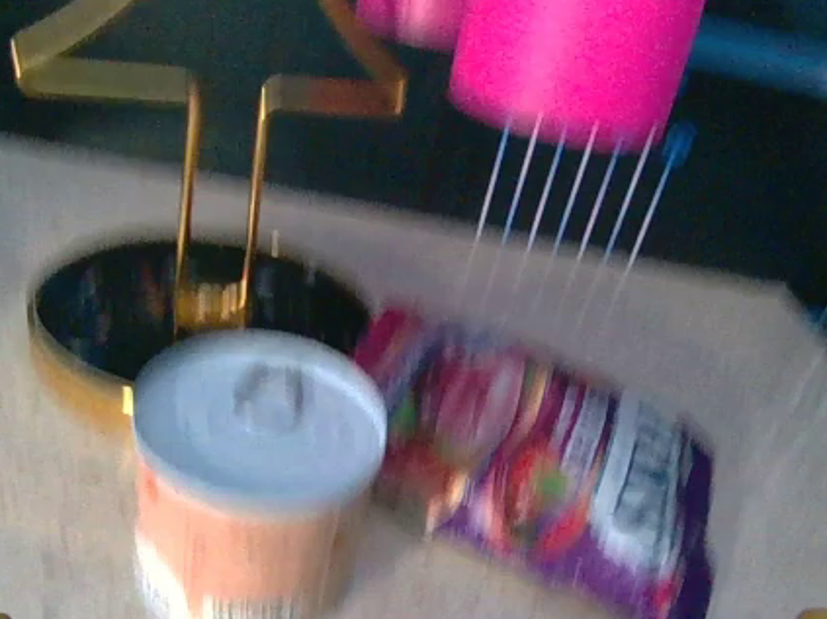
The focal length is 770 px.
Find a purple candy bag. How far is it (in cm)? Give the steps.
Pixel: (532, 463)
Edges: (384, 392), (705, 549)
Apparent span = sqrt((705 - 384)^2 + (549 - 392)^2) = 357 px
Real span ≈ 13.9 cm
Depth = focal length * real span / apparent span = 770 * 13.9 / 357 = 30.0 cm
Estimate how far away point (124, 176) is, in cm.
49.3
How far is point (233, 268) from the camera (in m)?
0.380
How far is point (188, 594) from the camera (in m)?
0.221
